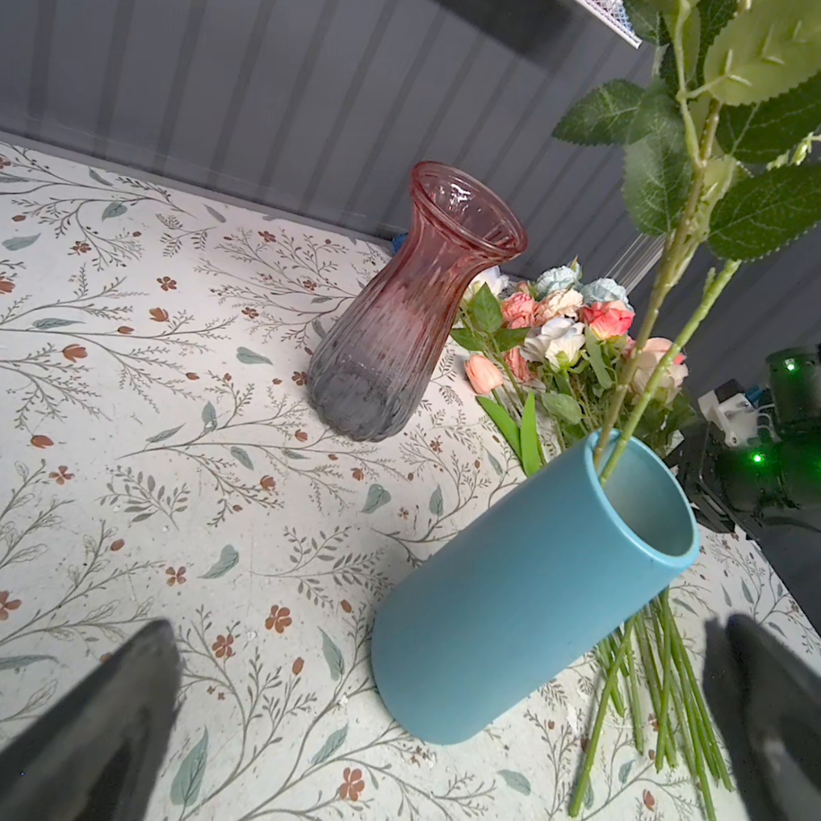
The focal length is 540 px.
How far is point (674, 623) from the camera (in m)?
0.53
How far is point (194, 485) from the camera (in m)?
0.38
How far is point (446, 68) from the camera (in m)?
0.64
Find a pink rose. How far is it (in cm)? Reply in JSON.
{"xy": [609, 318], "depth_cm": 67.1}
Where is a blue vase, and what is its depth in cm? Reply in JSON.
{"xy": [577, 550], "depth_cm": 25.1}
